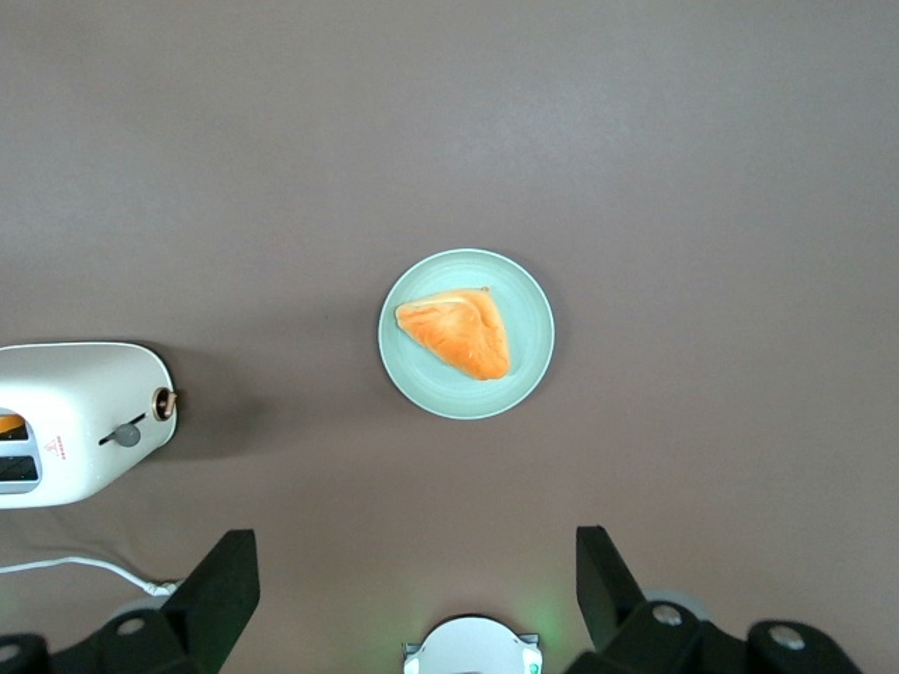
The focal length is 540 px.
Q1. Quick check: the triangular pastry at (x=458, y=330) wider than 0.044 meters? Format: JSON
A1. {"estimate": true}

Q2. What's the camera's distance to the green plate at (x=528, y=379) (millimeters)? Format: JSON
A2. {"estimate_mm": 635}

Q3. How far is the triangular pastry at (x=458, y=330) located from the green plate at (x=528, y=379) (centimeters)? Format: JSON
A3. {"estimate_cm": 10.8}

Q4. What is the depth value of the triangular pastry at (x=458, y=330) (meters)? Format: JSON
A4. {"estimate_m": 0.593}

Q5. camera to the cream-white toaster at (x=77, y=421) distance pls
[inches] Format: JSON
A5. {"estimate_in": 19.8}

